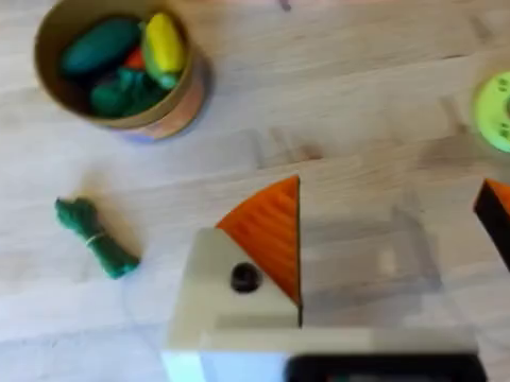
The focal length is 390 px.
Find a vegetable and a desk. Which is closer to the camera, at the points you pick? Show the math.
Vegetable: pixel (94, 236), depth: about 40.8 cm
Desk: pixel (362, 126), depth: about 45.1 cm
Depths: 40.8 < 45.1
Closer: vegetable
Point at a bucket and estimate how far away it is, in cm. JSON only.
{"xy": [118, 64], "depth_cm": 40.6}
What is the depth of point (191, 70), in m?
0.385
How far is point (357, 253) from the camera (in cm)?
41.3
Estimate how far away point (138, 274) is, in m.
0.407
